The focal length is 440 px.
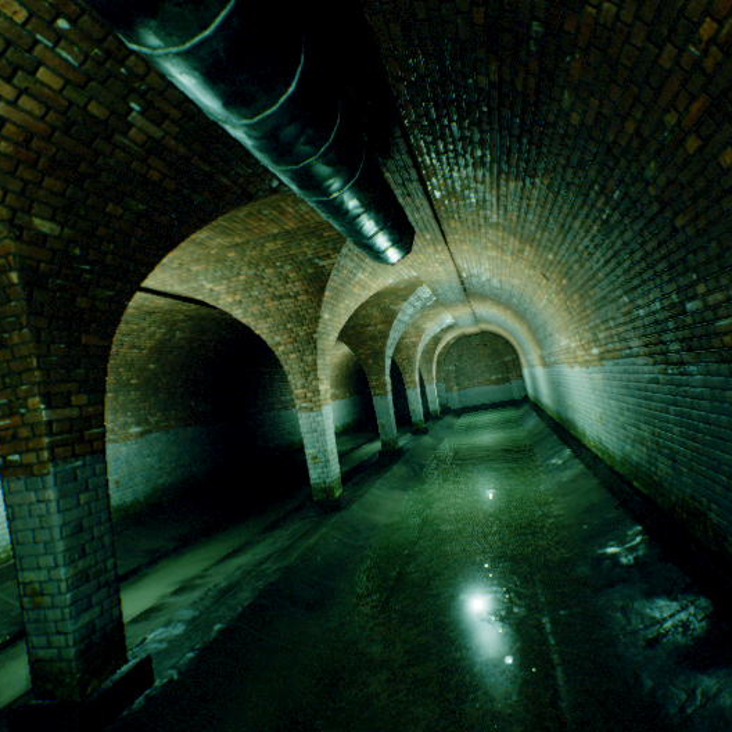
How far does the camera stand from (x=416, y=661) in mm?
3993

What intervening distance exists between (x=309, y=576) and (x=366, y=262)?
4917mm

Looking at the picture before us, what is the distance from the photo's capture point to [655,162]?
2700 millimetres

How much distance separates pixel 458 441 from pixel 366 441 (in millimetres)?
6654

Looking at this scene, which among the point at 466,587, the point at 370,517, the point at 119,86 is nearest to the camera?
the point at 119,86

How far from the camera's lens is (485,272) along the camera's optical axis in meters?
9.71

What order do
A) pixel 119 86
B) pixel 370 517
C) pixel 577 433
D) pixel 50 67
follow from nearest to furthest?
pixel 50 67
pixel 119 86
pixel 370 517
pixel 577 433

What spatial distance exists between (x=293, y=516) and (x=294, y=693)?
5.91m

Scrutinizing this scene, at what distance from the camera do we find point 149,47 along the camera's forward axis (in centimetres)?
173

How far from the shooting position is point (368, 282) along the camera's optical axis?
8.49m

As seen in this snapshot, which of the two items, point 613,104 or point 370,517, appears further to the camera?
point 370,517

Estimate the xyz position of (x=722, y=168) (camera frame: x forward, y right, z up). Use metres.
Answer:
(2.19, 1.85, 1.02)

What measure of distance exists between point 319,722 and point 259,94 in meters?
4.08

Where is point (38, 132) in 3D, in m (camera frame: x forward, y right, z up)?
(2.73, -1.93, 1.38)

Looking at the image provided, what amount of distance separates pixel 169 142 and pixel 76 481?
2.61 meters

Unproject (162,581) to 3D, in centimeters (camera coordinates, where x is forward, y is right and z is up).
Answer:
(740, -327, -350)

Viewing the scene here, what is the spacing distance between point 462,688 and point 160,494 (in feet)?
30.3

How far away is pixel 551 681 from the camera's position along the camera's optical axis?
10.6 ft

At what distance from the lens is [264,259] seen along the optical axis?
22.4 feet

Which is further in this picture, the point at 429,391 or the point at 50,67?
the point at 429,391

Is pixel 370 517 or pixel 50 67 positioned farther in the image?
pixel 370 517

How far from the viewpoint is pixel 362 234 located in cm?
400

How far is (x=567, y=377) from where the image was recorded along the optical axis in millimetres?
9127
